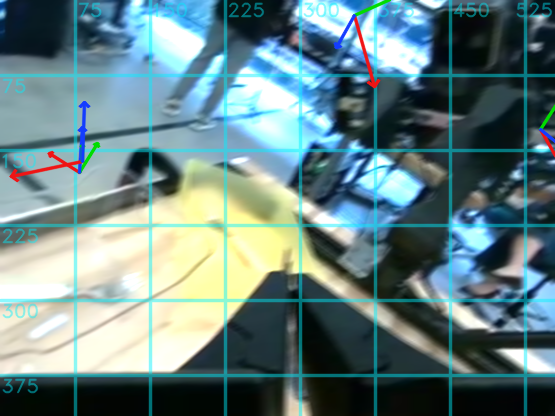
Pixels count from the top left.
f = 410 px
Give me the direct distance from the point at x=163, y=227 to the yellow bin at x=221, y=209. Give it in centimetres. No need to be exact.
13

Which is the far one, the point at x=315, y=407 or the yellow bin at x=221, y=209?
yellow bin at x=221, y=209

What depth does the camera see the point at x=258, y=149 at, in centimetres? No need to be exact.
362

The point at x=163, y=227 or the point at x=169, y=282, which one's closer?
point at x=169, y=282

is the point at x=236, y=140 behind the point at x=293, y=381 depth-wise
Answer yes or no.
Yes.

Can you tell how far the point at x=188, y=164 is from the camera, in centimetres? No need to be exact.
66

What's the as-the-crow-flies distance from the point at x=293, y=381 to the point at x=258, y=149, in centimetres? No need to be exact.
324

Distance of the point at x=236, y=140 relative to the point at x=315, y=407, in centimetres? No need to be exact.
354

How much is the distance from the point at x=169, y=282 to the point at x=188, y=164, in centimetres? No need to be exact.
23

